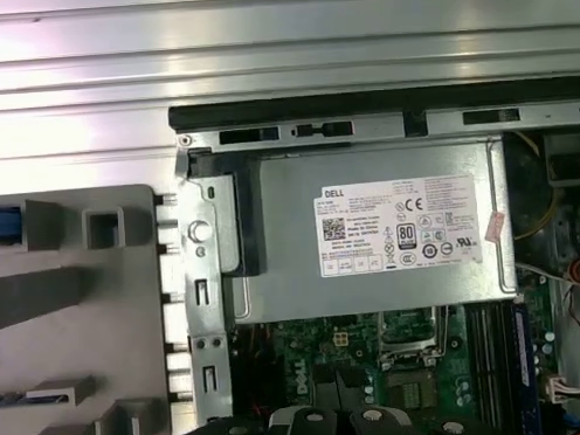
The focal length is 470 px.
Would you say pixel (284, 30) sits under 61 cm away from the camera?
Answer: yes
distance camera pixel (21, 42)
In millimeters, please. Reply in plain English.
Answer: Pixel (21, 42) has a depth from the camera of 384 mm.
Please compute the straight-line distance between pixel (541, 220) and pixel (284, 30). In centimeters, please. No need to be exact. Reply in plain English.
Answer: A string stretched from pixel (541, 220) to pixel (284, 30) would measure 25 cm.
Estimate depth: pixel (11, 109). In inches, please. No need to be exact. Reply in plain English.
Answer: Pixel (11, 109) sits 15 in from the camera.
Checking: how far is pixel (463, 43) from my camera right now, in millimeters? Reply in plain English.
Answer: Along the camera's viewing axis, pixel (463, 43) is 379 mm out.
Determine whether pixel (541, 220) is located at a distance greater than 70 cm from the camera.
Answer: no
